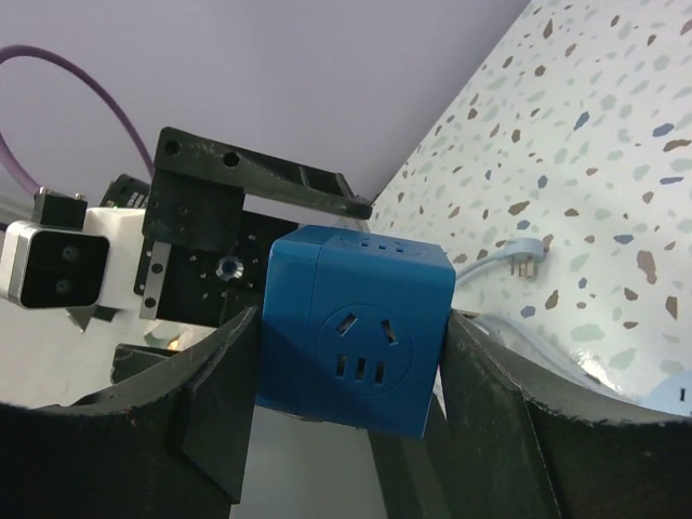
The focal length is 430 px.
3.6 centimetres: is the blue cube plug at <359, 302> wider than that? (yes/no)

yes

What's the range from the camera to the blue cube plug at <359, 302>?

About 5 inches.

